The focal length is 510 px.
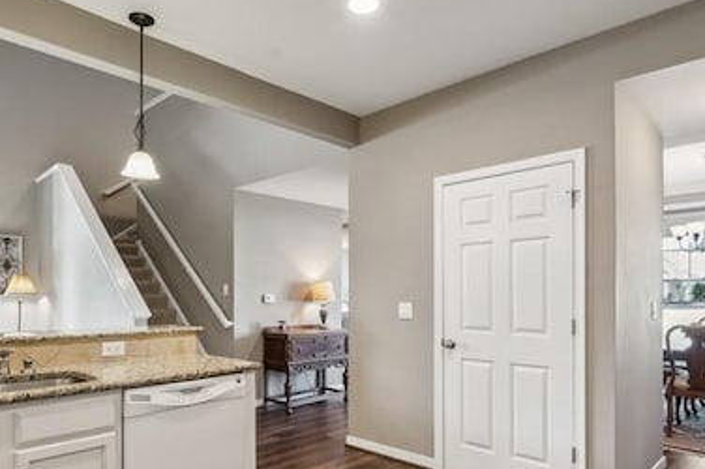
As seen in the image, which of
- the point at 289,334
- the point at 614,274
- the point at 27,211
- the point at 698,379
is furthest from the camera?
the point at 27,211

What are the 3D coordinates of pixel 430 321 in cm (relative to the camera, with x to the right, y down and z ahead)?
(56, 66, 373)

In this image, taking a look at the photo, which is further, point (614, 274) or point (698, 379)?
point (698, 379)

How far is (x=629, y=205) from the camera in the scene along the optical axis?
321 centimetres

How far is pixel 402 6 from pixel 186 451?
2.46 m

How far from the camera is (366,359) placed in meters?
4.11

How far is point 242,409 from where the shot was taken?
100 inches

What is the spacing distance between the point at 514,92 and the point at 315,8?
1436 millimetres

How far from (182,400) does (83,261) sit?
3.87m

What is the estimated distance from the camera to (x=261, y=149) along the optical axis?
5.36 meters

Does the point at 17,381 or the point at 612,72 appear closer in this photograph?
the point at 17,381

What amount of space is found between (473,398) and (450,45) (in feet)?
7.39

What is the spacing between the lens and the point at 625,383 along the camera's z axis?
306cm

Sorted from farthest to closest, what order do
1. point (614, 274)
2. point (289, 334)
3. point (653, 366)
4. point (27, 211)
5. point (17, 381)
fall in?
point (27, 211)
point (289, 334)
point (653, 366)
point (614, 274)
point (17, 381)

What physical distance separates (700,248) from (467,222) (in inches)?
167

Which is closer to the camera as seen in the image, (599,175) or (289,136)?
(599,175)

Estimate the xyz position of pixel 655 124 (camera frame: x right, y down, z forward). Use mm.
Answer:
(2068, -728, 3777)

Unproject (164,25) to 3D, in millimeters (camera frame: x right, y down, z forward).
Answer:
(-1049, -1136, 2861)

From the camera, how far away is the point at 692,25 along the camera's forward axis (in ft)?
9.31

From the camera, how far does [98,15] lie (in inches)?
108

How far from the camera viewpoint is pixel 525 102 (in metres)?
3.41

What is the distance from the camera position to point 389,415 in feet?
12.8

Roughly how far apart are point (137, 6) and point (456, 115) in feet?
7.04
